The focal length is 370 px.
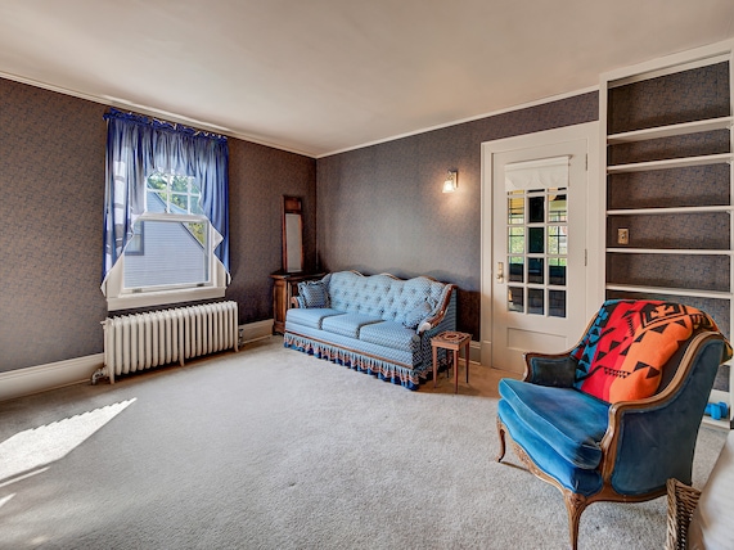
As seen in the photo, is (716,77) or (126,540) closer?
(126,540)

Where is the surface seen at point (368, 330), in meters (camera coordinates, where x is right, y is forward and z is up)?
(0.01, 3.75, -0.57)

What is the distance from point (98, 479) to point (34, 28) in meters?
2.86

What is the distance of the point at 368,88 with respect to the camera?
3.29 meters

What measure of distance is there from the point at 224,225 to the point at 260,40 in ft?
8.20

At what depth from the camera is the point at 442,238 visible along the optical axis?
4.36 meters

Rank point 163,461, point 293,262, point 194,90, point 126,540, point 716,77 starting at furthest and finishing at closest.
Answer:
1. point 293,262
2. point 194,90
3. point 716,77
4. point 163,461
5. point 126,540

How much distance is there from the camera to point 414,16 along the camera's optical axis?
2258 mm

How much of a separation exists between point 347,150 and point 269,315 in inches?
103

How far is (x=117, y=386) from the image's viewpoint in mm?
3467

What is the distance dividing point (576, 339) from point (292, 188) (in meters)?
4.14

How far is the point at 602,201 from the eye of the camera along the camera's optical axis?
10.0 feet

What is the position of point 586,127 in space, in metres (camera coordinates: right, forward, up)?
(1.99, 3.29, 1.33)

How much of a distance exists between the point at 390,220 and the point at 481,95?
73.5 inches

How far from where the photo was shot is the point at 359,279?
15.7 feet

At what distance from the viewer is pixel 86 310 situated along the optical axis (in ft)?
11.7

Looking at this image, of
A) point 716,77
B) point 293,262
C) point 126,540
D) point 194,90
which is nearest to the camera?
point 126,540

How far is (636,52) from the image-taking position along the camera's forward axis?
269 cm

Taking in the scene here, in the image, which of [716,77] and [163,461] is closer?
[163,461]

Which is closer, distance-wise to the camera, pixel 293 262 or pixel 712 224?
pixel 712 224

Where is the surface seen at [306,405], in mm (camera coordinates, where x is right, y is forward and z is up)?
(-503, 3058, -1086)

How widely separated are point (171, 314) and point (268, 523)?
2843mm

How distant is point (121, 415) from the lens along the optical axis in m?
2.87
